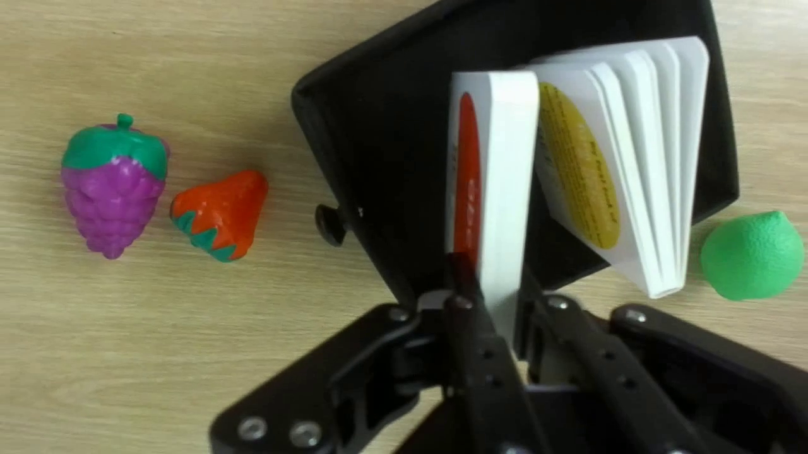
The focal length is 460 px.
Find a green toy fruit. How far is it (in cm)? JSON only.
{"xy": [751, 255], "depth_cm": 26.7}
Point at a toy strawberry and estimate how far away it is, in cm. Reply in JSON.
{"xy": [221, 215], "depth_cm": 23.1}
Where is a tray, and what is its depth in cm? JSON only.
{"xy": [396, 151], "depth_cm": 26.3}
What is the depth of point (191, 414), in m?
0.324
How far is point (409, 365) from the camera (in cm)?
12.0
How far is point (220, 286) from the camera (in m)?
0.289
